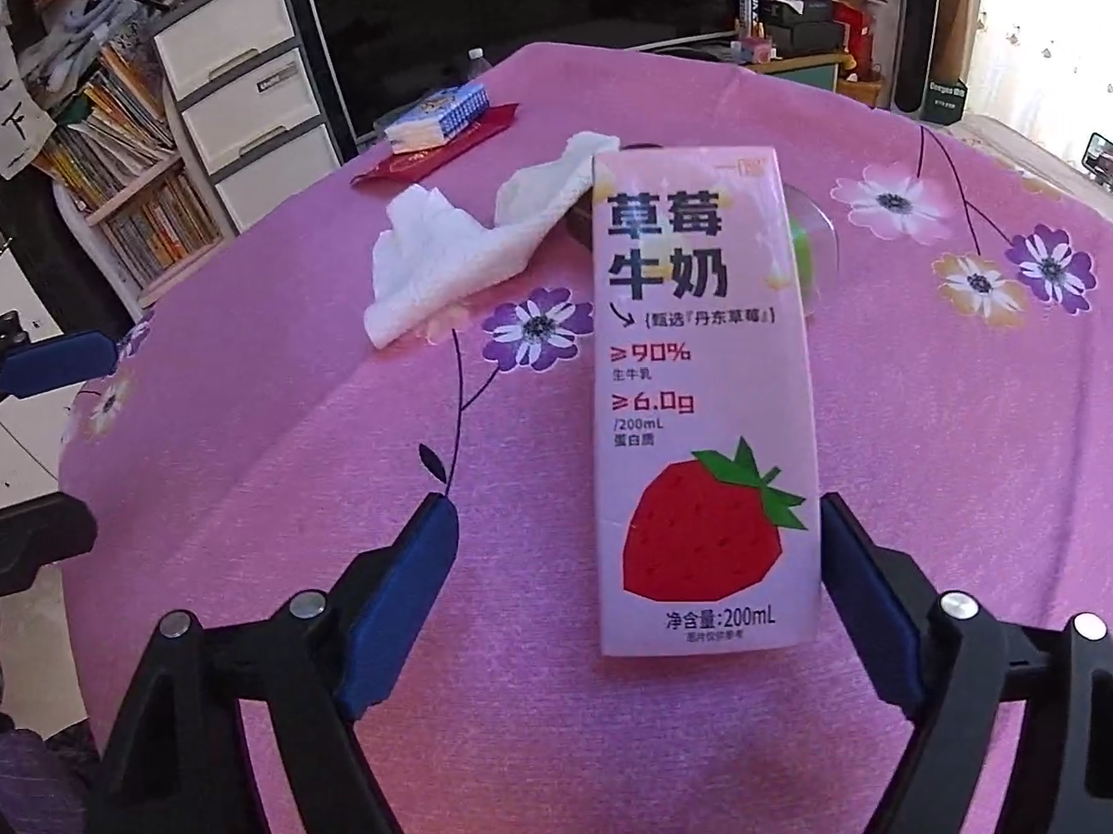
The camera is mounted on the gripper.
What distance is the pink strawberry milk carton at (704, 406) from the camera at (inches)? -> 4.2
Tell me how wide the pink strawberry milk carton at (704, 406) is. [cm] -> 4.7
